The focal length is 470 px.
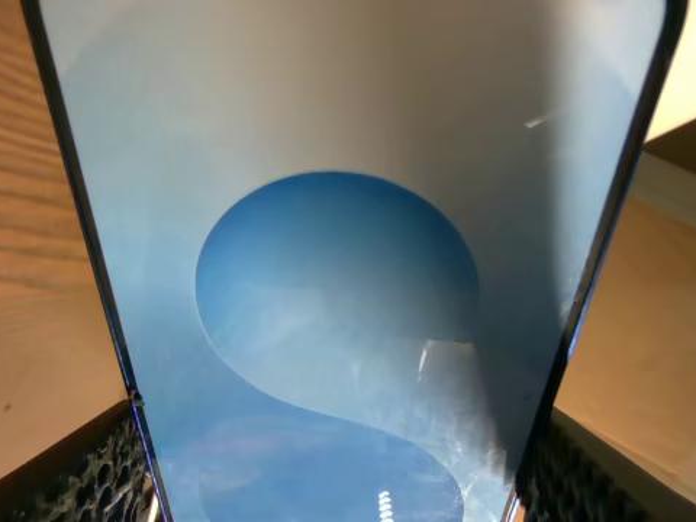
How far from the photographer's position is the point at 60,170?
24.7 cm

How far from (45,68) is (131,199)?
0.019m

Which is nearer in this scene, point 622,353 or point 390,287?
point 390,287

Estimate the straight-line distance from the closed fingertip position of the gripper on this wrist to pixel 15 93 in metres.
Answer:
0.209

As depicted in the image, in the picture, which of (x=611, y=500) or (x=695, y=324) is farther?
(x=695, y=324)

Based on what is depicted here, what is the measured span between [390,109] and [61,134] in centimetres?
4.4

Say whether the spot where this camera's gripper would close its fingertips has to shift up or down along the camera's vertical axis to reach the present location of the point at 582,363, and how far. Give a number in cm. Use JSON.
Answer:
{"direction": "down", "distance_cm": 15.8}

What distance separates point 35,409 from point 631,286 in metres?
0.911

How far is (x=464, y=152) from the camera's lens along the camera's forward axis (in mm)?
63

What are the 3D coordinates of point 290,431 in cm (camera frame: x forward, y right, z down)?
(8.6, -1.0, 3.1)

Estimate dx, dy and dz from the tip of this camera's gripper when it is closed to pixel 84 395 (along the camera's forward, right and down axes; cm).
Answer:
(28.8, -21.5, 7.7)

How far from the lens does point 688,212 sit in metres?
0.844

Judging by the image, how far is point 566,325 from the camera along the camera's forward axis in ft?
0.244

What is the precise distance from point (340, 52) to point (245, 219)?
0.026m

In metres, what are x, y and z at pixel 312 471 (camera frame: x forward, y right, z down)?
(0.090, -0.007, 0.041)

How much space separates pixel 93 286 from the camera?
322mm

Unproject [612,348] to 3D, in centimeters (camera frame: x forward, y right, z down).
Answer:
(86.9, 48.7, 16.2)

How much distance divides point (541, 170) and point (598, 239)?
0.014 meters

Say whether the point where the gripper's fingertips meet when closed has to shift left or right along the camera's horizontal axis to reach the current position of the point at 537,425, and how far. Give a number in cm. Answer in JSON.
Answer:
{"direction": "right", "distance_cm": 3.6}

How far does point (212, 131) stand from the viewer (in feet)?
0.206

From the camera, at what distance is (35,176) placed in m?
0.234

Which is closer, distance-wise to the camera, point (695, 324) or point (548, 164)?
point (548, 164)

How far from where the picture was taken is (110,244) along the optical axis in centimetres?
7.0

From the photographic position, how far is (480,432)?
85 mm
